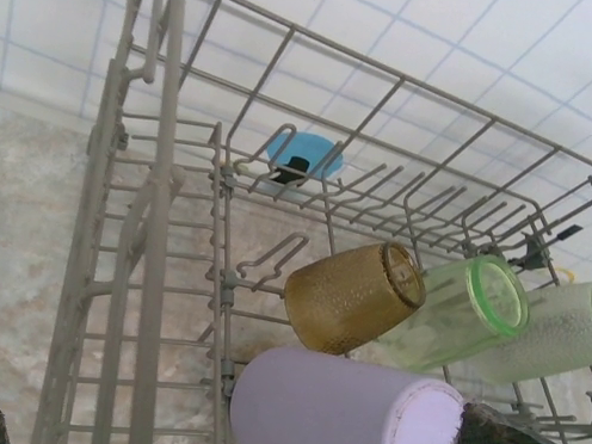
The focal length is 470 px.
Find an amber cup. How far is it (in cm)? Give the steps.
Position in the image: (349, 295)
Edges: (293, 326), (415, 264)
Size in pixels = sqrt((415 - 293)^2 + (326 - 264)^2) = 137 px
Actual size ≈ 9.6 cm
Distance from the camera = focal length * actual size / size in pixels = 470 * 9.6 / 137 = 32.9 cm
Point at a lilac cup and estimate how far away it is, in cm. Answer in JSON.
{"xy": [337, 425], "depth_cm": 22.7}
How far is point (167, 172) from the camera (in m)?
0.12
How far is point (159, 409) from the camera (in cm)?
33.2
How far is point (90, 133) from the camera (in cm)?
43.3
